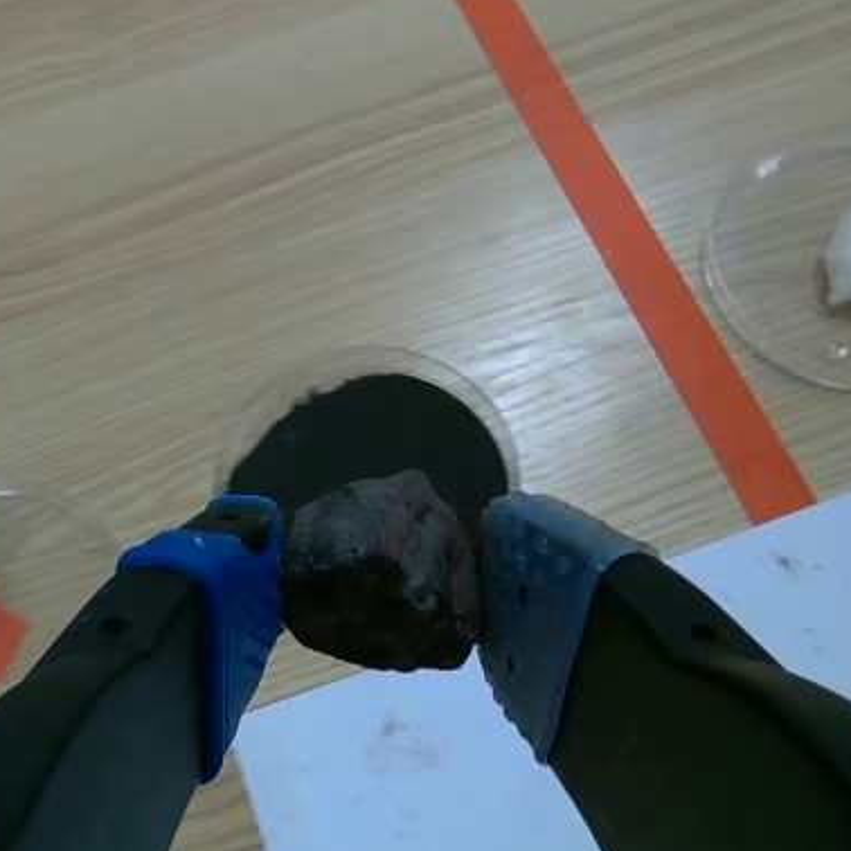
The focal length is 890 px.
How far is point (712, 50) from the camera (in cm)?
31.1
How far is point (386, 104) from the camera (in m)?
0.316
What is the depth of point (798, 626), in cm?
24.1
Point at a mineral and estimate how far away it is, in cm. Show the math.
Position in the image: (383, 570)
Edges: (282, 570), (478, 570)
Size in pixels = 478 − 282 = 196 px
Physical size ≈ 3.1 cm
Distance = focal length × physical size / size in pixels = 890 × 3.1 / 196 = 14.1 cm
